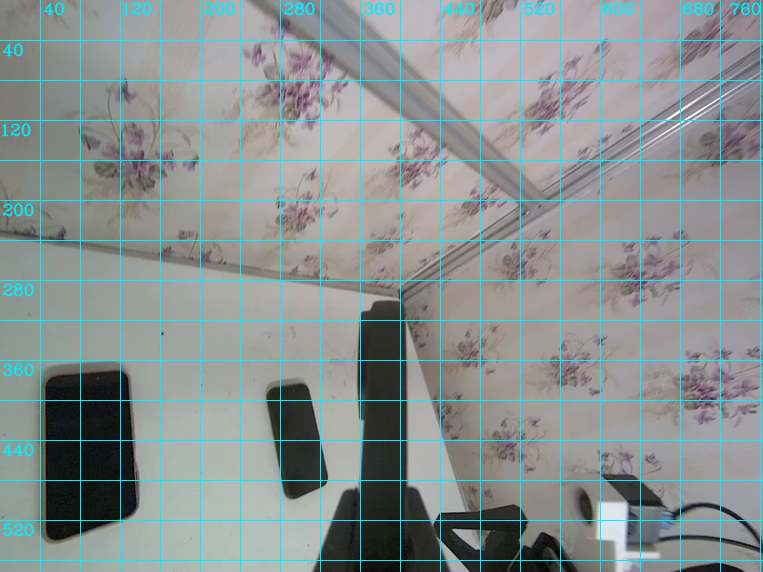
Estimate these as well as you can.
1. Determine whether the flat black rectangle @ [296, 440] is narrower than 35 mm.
No.
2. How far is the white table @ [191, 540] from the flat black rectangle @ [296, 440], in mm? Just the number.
171
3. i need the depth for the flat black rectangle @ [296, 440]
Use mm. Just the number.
532
